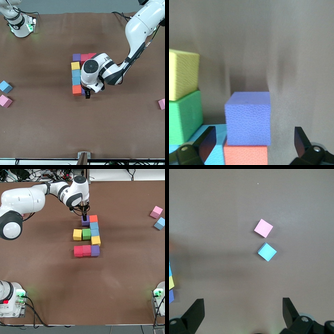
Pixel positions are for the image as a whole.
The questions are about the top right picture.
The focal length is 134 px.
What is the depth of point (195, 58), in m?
0.204
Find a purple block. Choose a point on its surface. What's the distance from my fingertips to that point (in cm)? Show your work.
Where the fingertips would meet: pixel (255, 134), depth ~ 16.4 cm
Purple block: pixel (248, 118), depth ~ 16.2 cm
Forward = object depth - fingertip depth = 16.2 - 16.4 = -0.2 cm
Right of the fingertips ~ -0.8 cm
Down from the fingertips ~ -2.0 cm
Distance = sqrt(forward**2 + right**2 + down**2) = sqrt((-0.2)**2 + (-0.8)**2 + (-2.0)**2) = 2.2 cm
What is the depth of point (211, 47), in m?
0.213
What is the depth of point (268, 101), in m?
0.174
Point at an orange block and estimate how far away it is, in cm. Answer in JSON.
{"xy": [245, 155], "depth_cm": 17.3}
